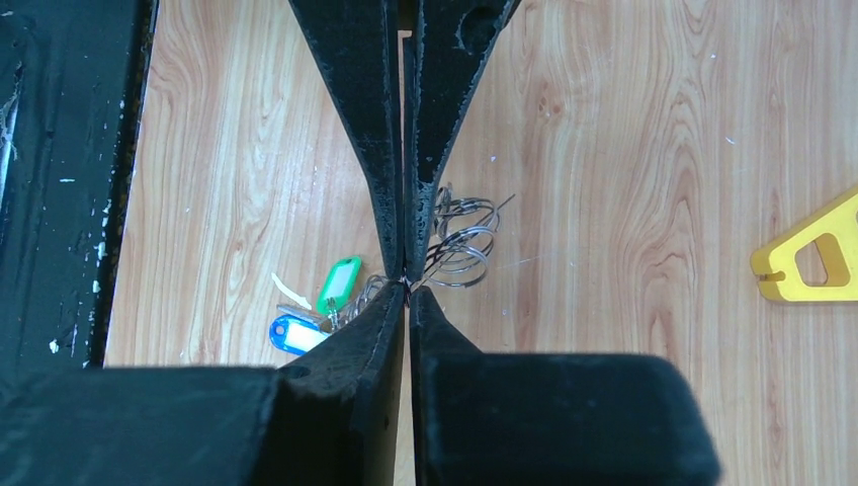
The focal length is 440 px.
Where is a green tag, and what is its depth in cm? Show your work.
Pixel: (340, 284)
Edge pixels: (326, 315), (352, 256)
Apparent size = √((352 - 326)² + (315 - 256)²) = 64 px
Physical size ≈ 4.0 cm
Depth = focal length · physical size / apparent size = 440 · 4.0 / 64 = 27.5 cm
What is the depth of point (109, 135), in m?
0.28
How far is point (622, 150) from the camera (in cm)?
30.5
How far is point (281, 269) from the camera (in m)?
0.28
